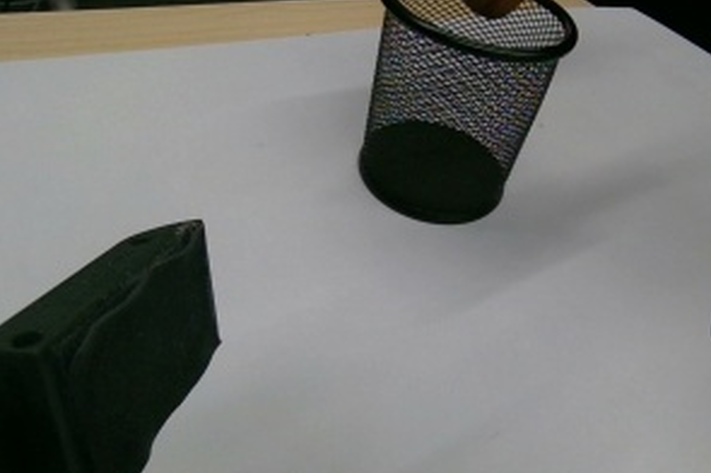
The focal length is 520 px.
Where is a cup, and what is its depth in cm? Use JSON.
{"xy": [463, 68], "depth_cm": 21.0}
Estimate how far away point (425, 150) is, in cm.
24.3
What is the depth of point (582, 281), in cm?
26.3
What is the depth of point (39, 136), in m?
0.25
